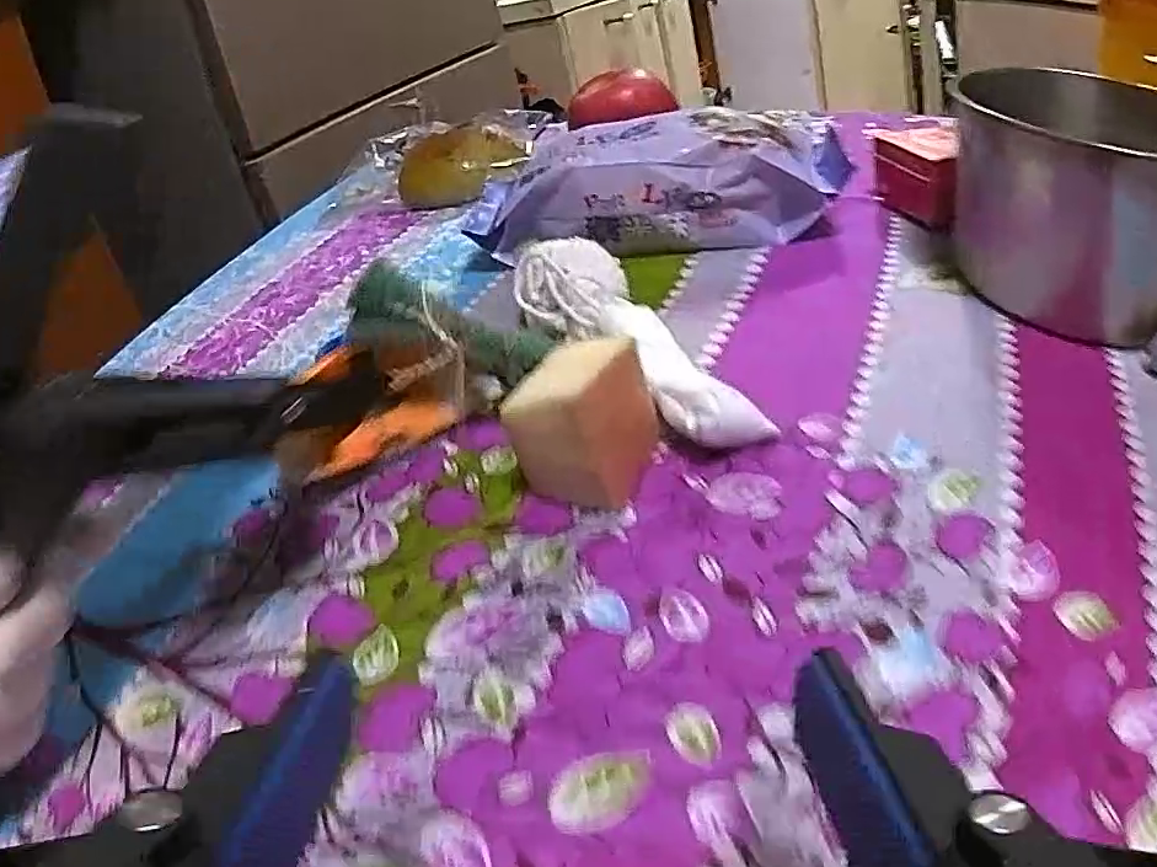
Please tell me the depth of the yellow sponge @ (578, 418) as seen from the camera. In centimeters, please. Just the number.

22.2

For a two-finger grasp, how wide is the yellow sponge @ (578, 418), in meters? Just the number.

0.047

